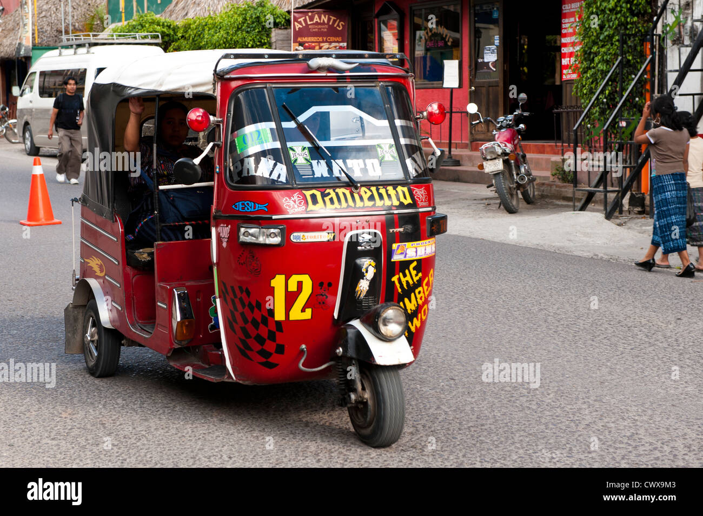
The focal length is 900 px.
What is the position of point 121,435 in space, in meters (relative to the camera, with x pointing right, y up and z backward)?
(-1.22, -0.94, -4.78)

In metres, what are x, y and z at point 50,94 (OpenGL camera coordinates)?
(-7.91, 4.30, -23.80)

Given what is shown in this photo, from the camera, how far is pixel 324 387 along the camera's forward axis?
570 centimetres

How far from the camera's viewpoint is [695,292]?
26.9ft

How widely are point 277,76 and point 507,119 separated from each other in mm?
9417

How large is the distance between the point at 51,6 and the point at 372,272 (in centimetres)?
3628

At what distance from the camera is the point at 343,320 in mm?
4676

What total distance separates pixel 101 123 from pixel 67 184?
1231 cm

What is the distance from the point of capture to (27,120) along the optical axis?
979 inches

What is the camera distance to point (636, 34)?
13078mm

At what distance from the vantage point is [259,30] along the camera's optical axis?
80.2ft

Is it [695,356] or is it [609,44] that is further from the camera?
[609,44]

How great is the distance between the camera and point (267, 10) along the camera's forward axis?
79.9 ft

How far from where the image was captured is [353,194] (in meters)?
4.66

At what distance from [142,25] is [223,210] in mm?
26376

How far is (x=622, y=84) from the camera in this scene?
12.9 m

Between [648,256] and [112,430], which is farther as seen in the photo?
[648,256]

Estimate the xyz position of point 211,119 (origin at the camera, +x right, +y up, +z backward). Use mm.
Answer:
(-728, 720, -4715)

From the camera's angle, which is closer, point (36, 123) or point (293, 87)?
point (293, 87)

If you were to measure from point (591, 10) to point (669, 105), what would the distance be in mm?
5228

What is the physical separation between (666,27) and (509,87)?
18.2ft
